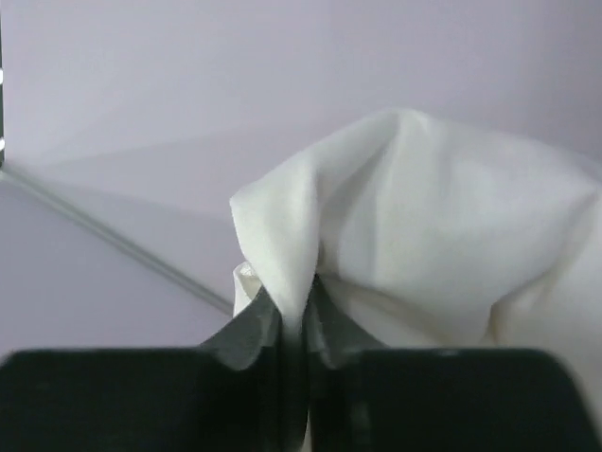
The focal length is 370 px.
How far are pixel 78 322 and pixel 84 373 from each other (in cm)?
93.9

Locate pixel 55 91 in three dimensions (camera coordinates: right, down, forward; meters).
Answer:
(-0.458, -0.251, 0.681)

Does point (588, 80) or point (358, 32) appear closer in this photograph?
point (588, 80)

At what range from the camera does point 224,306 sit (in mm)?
1003

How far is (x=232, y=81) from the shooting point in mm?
535

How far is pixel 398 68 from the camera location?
42.8 centimetres

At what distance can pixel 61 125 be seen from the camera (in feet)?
2.42

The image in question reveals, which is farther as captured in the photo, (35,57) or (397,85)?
(35,57)

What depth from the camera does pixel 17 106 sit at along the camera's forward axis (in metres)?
0.75

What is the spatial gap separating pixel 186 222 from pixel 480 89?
2.034 feet

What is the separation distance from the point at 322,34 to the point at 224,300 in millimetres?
744

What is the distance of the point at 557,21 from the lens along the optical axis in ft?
1.10

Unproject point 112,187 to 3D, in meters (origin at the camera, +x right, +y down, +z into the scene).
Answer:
(-0.422, -0.087, 0.820)

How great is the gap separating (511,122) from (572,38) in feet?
0.30

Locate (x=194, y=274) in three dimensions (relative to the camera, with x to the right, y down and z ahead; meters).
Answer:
(-0.276, 0.125, 0.957)

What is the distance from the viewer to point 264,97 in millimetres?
533

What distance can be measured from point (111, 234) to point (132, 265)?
96 mm

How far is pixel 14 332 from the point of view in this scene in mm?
767

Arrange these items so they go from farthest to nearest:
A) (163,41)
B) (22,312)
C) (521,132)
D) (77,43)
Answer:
(22,312), (77,43), (163,41), (521,132)

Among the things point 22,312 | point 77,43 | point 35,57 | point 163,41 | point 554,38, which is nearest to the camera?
point 554,38

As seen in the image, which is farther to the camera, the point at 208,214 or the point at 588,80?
the point at 208,214

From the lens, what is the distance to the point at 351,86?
18.56 inches

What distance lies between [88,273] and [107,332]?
147 mm
